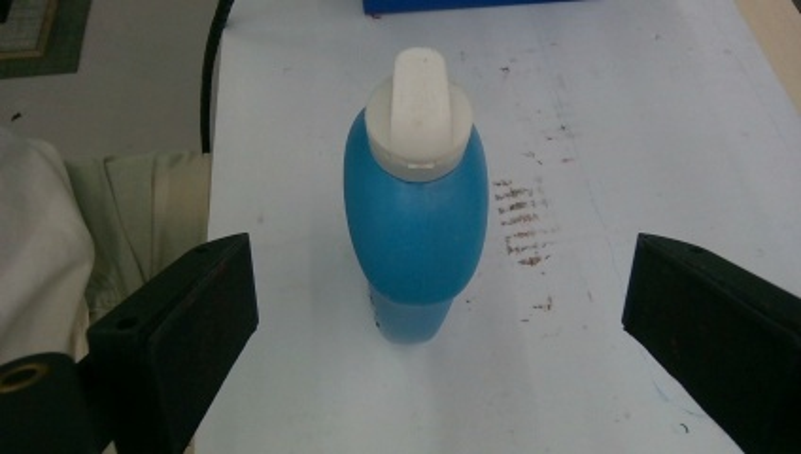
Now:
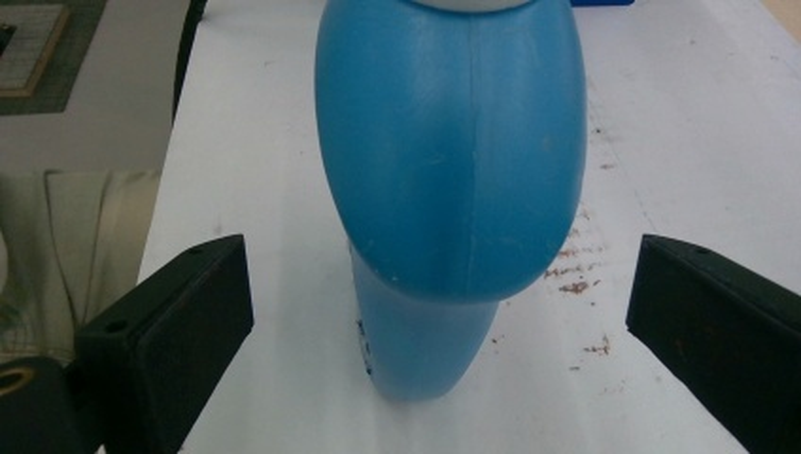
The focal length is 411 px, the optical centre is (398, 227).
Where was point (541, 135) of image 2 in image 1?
[454, 233]
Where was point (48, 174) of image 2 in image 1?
[106, 162]
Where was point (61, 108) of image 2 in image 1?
[74, 68]
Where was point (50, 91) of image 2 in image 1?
[60, 51]
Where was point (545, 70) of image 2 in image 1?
[456, 203]
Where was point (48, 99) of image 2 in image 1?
[60, 59]
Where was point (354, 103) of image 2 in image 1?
[365, 216]
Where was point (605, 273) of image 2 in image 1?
[555, 249]
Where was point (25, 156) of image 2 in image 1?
[48, 118]
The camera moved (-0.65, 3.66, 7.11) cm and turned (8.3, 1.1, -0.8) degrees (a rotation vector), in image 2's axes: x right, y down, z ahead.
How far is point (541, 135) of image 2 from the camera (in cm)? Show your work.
In image 1: (454, 233)
Lens distortion: small
With the camera's turn undone = (454, 233) rotated by (-8.3, -1.1, 0.8) degrees = (446, 294)
Disparity in y = 294 − 135 = 159 px
Pixels from centre = 294 − 227 = 67 px
Depth = (focal length × move down − pixels from centre × move ahead) / disparity = (411 × 3.66 − 67 × 7.11) / 159 = (1504.26 − 476.37) / 159 = 1027.89 / 159 = 6.5 cm
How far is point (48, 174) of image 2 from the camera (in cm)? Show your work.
In image 1: (106, 162)
Lens distortion: small
With the camera's turn undone = (106, 162) rotated by (-8.3, -1.1, 0.8) degrees = (98, 217)
Disparity in x = 98 − 48 = 50 px
Pixels from centre = 98 − 398 = -300 px
Depth = (focal length × move right − pixels from centre × move ahead) / disparity = (411 × (-0.65) − (-300) × 7.11) / 50 = (-267.15 − (-2133)) / 50 = 1865.85 / 50 = 37.3 cm
